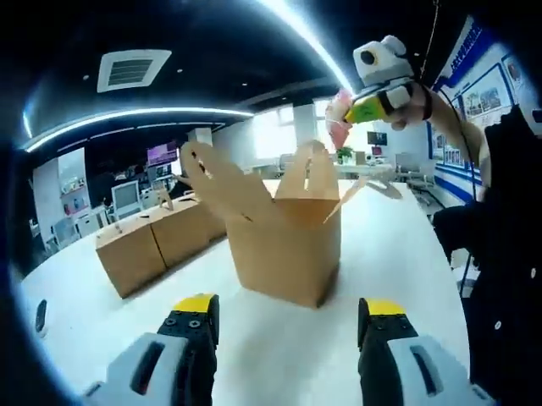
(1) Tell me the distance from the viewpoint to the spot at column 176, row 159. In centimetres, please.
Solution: around 262.8 centimetres
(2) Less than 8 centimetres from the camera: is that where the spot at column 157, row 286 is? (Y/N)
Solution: N
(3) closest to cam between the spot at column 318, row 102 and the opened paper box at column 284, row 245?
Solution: the opened paper box at column 284, row 245
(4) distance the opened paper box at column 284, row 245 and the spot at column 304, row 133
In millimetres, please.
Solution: around 4862 millimetres
